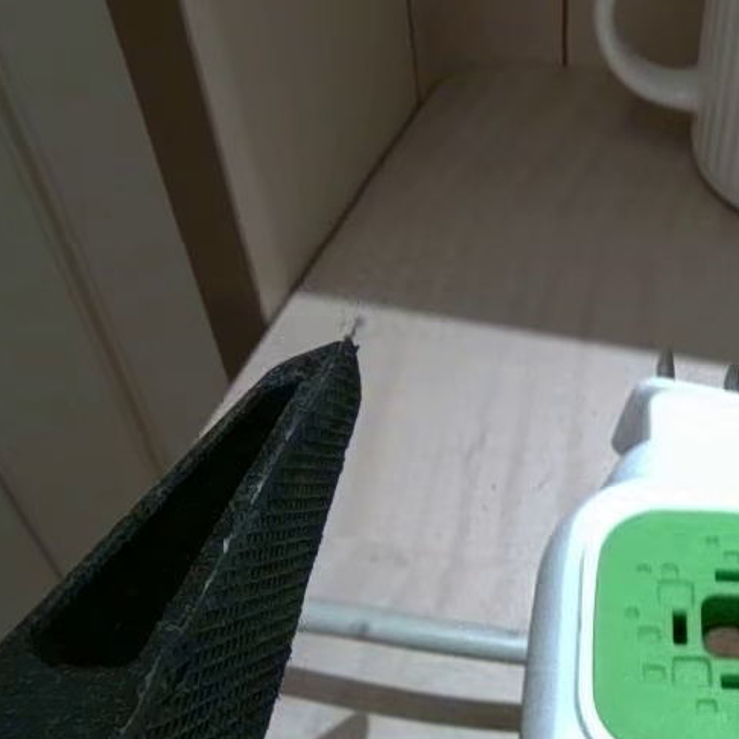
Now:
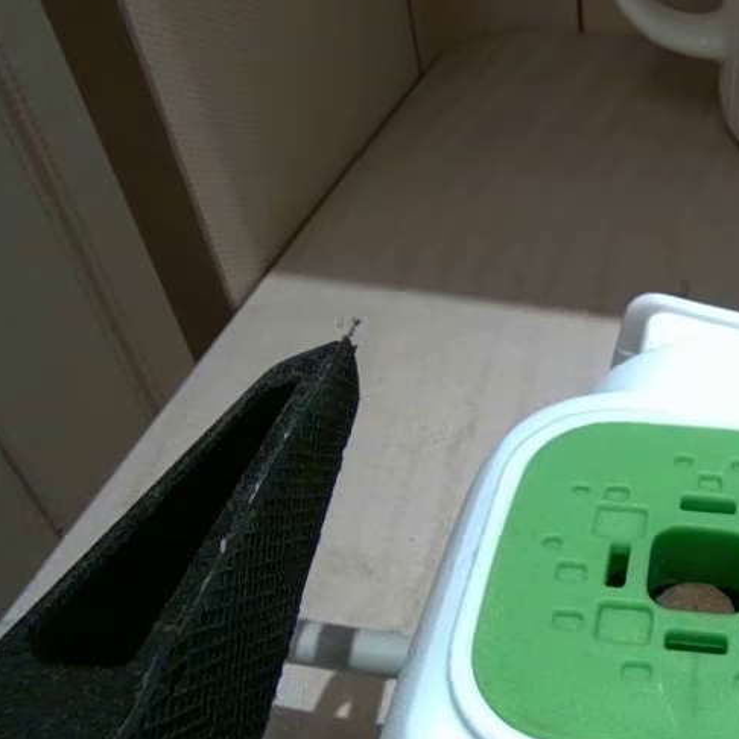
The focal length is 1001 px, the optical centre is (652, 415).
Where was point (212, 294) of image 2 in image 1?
[248, 311]
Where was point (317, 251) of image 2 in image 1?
[337, 272]
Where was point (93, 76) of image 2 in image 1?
[166, 131]
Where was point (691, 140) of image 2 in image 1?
[665, 180]
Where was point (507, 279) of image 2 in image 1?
[506, 305]
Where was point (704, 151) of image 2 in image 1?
[677, 191]
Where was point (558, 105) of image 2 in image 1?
[546, 141]
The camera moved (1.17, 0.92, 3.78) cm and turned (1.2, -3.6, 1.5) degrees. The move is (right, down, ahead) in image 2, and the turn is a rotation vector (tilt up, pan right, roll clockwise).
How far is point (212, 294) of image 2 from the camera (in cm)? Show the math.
Match in image 1: (248, 311)
Lens distortion: small
Without the rotation = (248, 311) rotated by (-1.2, 3.6, -1.5) degrees = (318, 344)
Disparity in x = 318 − 212 = 106 px
Pixels from centre = 318 − 652 = -334 px
Depth = (focal length × move right − pixels from centre × move ahead) / disparity = (1001 × 1.17 − (-334) × 3.78) / 106 = (1171.17 − (-1262.52)) / 106 = 2433.69 / 106 = 23.0 cm
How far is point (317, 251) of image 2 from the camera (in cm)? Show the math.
Match in image 1: (337, 272)
Lens distortion: small
Without the rotation = (337, 272) rotated by (-1.2, 3.6, -1.5) degrees = (402, 303)
Disparity in x = 402 − 317 = 85 px
Pixels from centre = 402 − 652 = -250 px
Depth = (focal length × move right − pixels from centre × move ahead) / disparity = (1001 × 1.17 − (-250) × 3.78) / 85 = (1171.17 − (-945)) / 85 = 2116.17 / 85 = 24.9 cm
